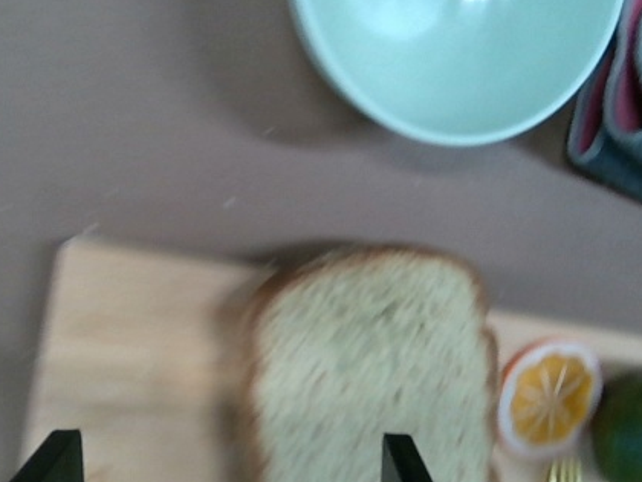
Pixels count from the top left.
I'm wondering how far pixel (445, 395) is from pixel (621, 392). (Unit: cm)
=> approx. 8.9 centimeters
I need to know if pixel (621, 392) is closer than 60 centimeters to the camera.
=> yes
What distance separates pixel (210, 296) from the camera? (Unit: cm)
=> approx. 23.0 centimeters
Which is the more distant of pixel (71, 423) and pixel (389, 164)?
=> pixel (389, 164)
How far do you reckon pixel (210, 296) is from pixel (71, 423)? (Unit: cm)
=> approx. 7.2 centimeters
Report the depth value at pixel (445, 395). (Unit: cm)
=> approx. 25.2 centimeters
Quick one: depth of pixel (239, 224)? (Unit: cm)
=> approx. 24.1 centimeters
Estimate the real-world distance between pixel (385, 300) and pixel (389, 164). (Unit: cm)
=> approx. 6.0 centimeters
